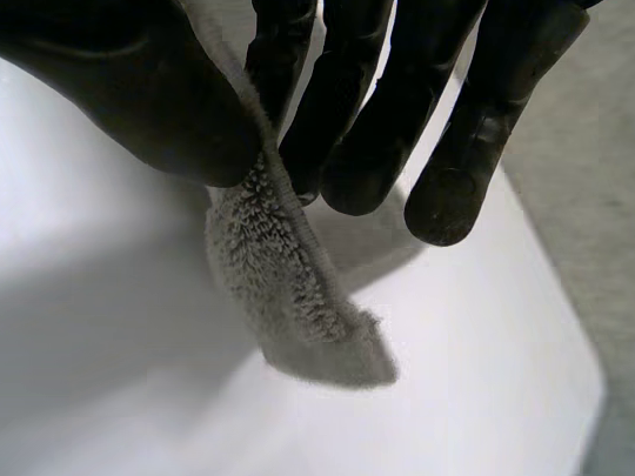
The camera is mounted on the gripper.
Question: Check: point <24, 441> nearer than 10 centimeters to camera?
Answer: nope

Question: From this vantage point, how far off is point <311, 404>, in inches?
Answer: 13.4

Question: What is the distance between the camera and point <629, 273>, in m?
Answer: 0.640

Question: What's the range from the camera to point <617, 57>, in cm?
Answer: 58.7

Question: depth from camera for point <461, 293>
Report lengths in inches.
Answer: 20.0

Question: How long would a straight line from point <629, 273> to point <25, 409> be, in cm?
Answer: 70.5

